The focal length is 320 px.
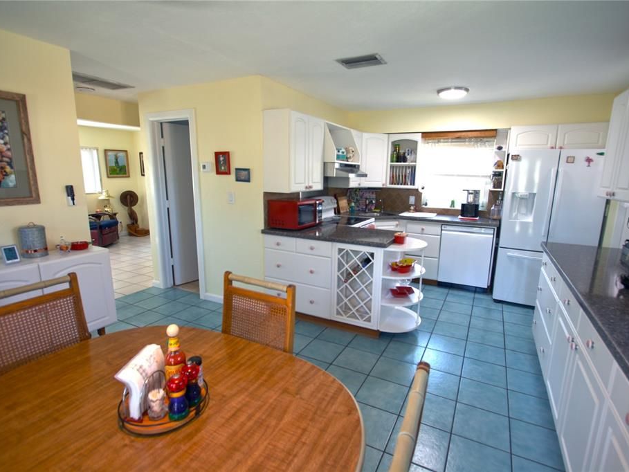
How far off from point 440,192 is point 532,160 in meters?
1.36

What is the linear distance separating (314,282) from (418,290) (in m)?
1.04

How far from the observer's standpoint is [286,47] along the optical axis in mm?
2387

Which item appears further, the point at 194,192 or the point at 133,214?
the point at 133,214

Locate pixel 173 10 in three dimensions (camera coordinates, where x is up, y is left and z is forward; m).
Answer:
(1.29, 0.80, 1.88)

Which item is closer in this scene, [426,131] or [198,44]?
[198,44]

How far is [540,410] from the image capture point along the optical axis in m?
2.04

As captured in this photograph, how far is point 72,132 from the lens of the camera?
2.65 meters

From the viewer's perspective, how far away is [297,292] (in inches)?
133

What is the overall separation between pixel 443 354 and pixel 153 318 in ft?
9.30

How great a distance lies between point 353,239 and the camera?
2.89m

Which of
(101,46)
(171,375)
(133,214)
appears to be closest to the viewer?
(171,375)

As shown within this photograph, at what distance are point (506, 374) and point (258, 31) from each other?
304cm

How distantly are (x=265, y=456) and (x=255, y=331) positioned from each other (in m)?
0.72

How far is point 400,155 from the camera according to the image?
4.71 meters

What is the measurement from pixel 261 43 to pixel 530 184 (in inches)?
119

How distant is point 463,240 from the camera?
13.1ft

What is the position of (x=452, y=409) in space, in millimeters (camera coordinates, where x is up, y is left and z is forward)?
(-1128, -898, 2063)

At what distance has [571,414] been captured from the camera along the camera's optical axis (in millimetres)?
1503

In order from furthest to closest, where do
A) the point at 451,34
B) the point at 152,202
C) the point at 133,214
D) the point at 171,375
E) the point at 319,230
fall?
the point at 133,214 → the point at 152,202 → the point at 319,230 → the point at 451,34 → the point at 171,375

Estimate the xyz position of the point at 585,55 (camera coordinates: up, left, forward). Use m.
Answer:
(1.36, -2.03, 2.34)

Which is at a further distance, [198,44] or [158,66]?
[158,66]

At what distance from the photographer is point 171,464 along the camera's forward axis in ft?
2.83
